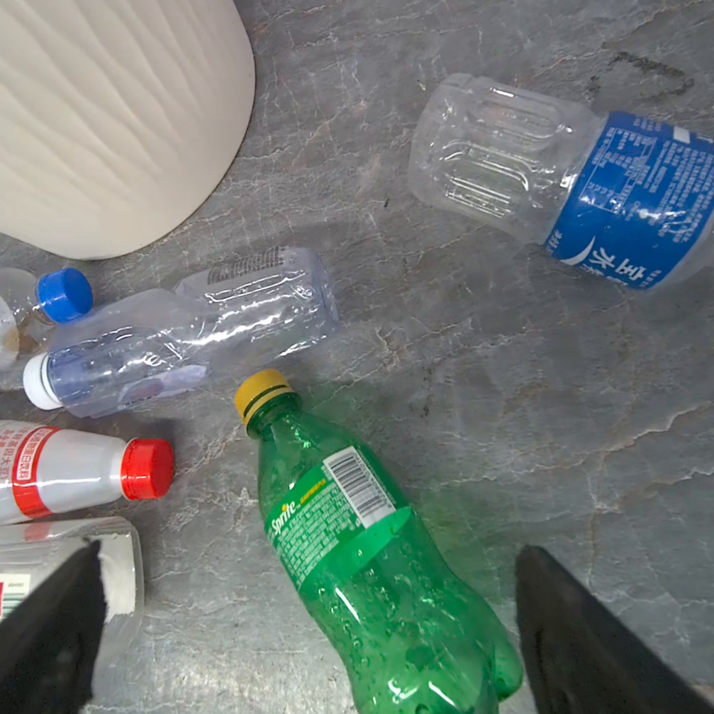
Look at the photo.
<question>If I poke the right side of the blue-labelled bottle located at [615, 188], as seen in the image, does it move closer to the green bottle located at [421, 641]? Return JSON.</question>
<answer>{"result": "yes"}</answer>
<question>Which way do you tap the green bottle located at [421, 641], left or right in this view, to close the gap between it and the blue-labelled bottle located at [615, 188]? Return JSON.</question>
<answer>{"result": "right"}</answer>
